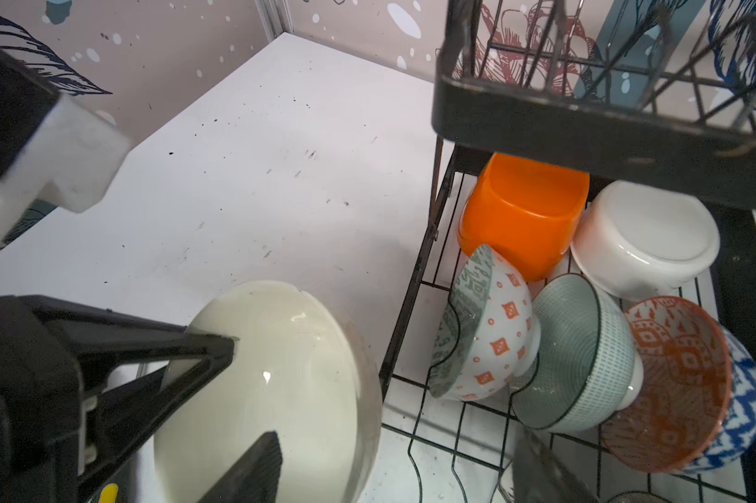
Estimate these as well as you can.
**Question:** To reach the white bowl at 644,244, which way would the orange bowl at 525,206 need to slide across the image, right or left?
**Answer:** Right

**Question:** If the gripper moves 340 millimetres straight forward, do its fingertips undershoot the position level with the white bowl at 644,244? Yes or no?
**Answer:** No

**Question:** The dish rack at 717,156 is staying where it is; to get the white bowl at 644,244 there, must it go farther from the camera or closer to it?
**Answer:** Closer

**Question:** Depth from the camera, the dish rack at 717,156 as reference: is the orange bowl at 525,206 farther or closer?
**Answer:** Farther

**Question:** Quick check: is the dish rack at 717,156 left or right of the hand in the frame?
**Answer:** Right

